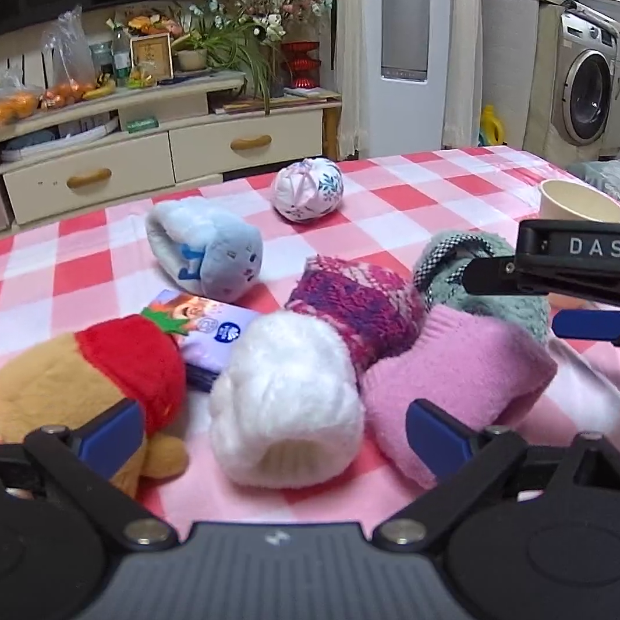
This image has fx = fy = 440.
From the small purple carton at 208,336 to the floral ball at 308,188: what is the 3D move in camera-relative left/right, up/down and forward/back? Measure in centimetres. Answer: 6.2 right, 11.2 up and 12.9 forward
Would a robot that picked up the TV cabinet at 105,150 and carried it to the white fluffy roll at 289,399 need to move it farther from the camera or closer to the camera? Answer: closer
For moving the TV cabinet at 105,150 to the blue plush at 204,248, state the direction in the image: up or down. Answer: down
